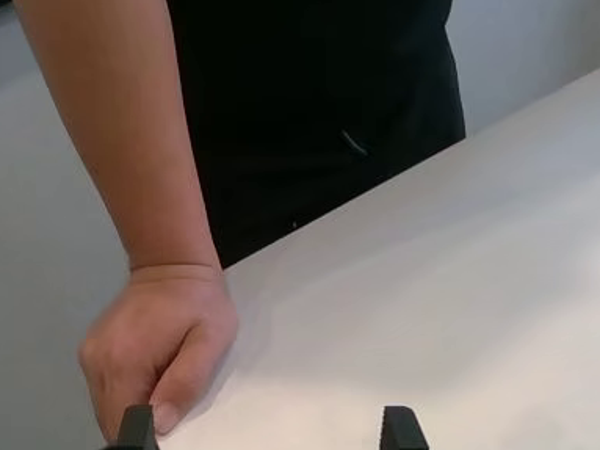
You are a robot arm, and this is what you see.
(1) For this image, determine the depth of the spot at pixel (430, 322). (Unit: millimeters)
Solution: 305 mm
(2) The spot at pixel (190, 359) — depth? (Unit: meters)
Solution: 0.306 m
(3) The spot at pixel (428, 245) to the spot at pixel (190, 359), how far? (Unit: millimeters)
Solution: 159 mm
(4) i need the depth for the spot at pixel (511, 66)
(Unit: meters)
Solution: 1.539 m
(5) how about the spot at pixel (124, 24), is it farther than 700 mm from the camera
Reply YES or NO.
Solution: NO
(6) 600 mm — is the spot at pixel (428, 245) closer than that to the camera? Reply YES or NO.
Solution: YES
